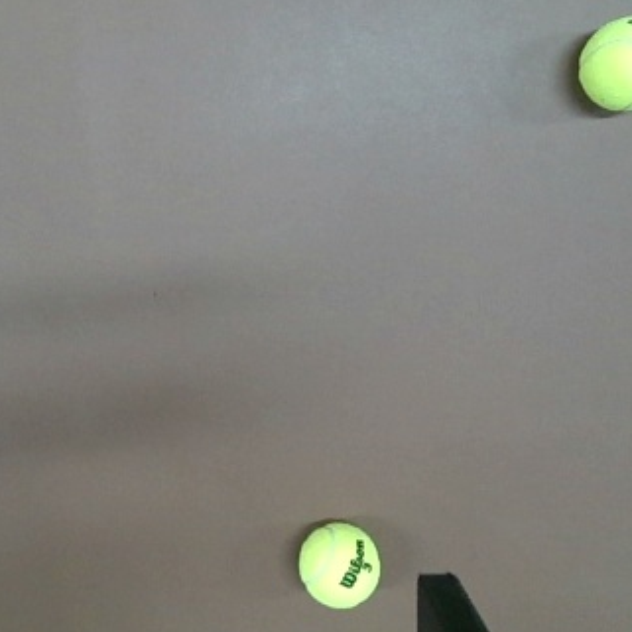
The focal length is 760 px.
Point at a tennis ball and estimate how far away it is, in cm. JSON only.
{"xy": [631, 60], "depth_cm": 53.5}
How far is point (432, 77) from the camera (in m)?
0.596
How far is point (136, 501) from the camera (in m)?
0.673
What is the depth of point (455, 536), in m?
0.673
